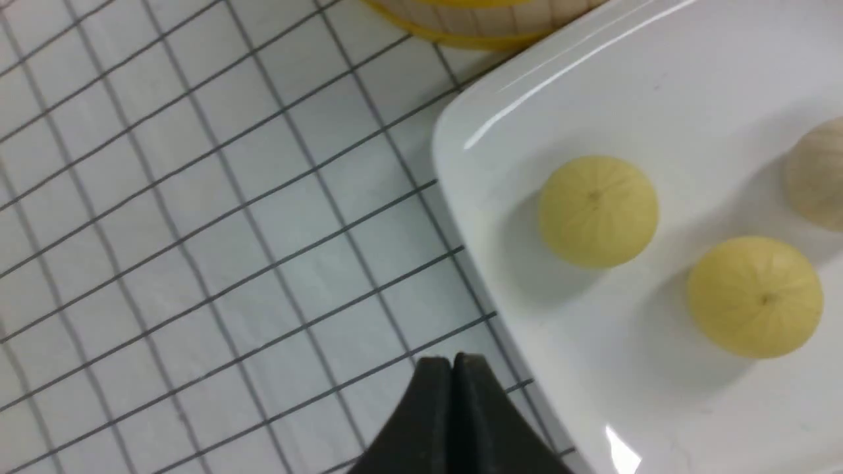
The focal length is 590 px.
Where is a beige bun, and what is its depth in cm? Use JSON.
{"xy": [818, 175], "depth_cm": 25.6}
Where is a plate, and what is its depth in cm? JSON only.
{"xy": [527, 99], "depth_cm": 31.9}
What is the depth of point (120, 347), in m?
0.382
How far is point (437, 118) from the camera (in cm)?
34.5
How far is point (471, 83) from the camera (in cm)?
34.1
